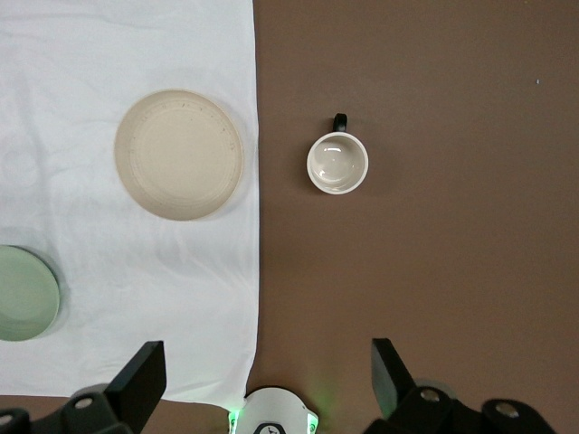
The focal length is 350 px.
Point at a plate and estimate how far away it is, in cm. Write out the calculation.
Position in the image: (177, 144)
Endpoints: (179, 89), (179, 220)
Size in pixels = 220 - 89 = 131 px
True size ≈ 22.3 cm
Depth = focal length * true size / size in pixels = 350 * 22.3 / 131 = 59.6 cm
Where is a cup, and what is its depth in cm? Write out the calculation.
Position in the image: (338, 155)
Endpoints: (318, 187), (356, 138)
Size in pixels = sqrt((356 - 318)^2 + (187 - 138)^2) = 62 px
True size ≈ 10.3 cm
Depth = focal length * true size / size in pixels = 350 * 10.3 / 62 = 58.1 cm
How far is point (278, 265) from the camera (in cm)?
66.1
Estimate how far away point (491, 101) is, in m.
0.592
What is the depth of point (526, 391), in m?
0.704
